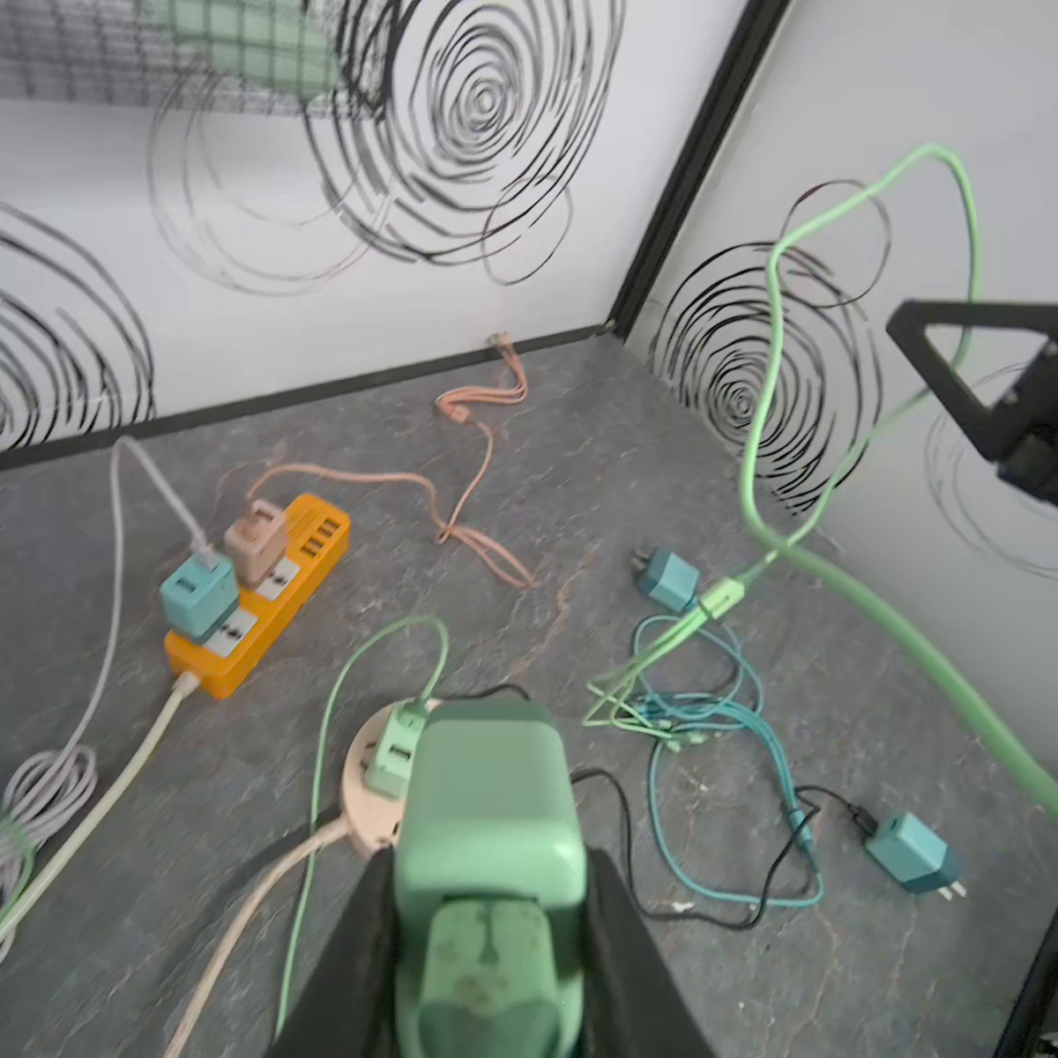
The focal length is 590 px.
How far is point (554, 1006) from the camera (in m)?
0.06
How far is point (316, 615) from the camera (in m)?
0.46
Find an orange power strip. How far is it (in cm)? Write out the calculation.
Location: (317, 526)
Endpoints: (194, 672), (332, 505)
Span in the image = sqrt((332 - 194)^2 + (672 - 505)^2) = 217 px
Actual span: about 15.7 cm
Depth = focal length * actual span / span in the image = 590 * 15.7 / 217 = 42.7 cm
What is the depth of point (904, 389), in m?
0.62
